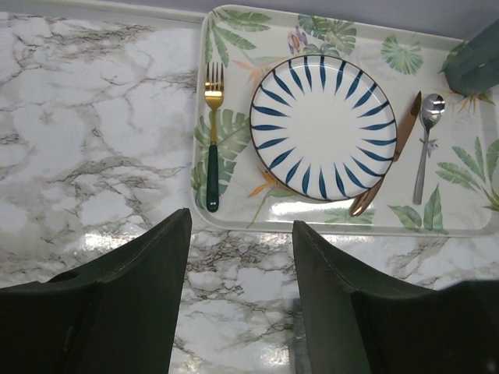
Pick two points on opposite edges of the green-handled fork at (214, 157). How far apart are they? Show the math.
Real size ≈ 19.5 cm
Edge pixels: (214, 63), (214, 211)
Size in pixels = 211 - 63 = 148 px
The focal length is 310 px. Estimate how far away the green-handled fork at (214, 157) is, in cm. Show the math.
Distance from the camera = focal length × real size / size in pixels = 310 × 19.5 / 148 = 40.8 cm
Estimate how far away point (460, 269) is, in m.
0.42
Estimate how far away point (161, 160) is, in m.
0.38
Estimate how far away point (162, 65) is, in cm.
40.3
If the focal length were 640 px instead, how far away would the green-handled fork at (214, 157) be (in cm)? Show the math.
Distance from the camera = focal length × real size / size in pixels = 640 × 19.5 / 148 = 84.3 cm
